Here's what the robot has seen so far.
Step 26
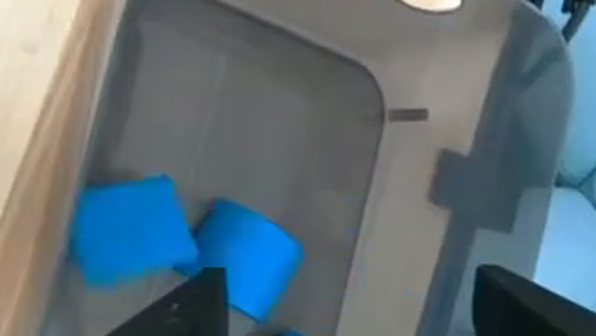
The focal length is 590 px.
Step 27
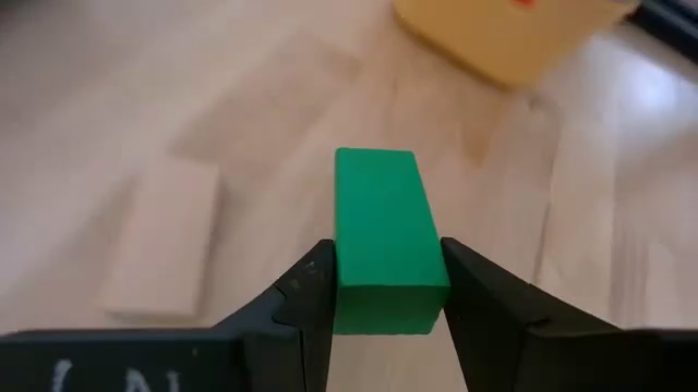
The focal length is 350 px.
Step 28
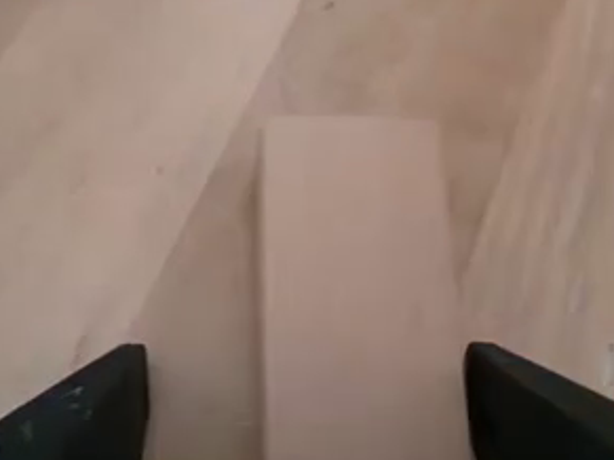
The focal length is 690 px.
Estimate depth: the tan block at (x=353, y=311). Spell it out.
ninety-nine millimetres
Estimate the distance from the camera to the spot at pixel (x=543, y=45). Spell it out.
one hundred thirty-seven millimetres
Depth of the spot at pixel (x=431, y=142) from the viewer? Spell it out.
one hundred eleven millimetres
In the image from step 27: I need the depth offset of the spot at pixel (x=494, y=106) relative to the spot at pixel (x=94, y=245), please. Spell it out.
one hundred eight millimetres
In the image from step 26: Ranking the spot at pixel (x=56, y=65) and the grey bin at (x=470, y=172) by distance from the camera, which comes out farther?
the grey bin at (x=470, y=172)
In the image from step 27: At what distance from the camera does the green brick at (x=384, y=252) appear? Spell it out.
ninety-three millimetres
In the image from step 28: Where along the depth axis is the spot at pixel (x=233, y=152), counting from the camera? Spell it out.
one hundred twenty millimetres
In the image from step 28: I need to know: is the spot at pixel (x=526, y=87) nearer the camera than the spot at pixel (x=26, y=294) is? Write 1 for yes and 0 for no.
0
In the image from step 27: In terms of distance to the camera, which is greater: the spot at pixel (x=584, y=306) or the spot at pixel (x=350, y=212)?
the spot at pixel (x=584, y=306)
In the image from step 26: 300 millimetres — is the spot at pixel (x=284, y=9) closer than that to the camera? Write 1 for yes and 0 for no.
1
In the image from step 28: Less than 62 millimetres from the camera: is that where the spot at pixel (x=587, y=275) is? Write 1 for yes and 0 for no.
0
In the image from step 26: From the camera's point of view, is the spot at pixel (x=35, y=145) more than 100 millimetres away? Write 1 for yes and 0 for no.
1
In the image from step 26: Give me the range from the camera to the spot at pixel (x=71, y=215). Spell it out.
one hundred seventy-five millimetres
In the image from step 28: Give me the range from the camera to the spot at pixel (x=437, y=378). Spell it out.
ninety-seven millimetres
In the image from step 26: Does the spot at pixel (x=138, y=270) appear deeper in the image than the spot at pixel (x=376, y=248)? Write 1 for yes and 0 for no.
0
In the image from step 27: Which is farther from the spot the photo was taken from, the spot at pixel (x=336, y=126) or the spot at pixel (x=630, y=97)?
the spot at pixel (x=630, y=97)
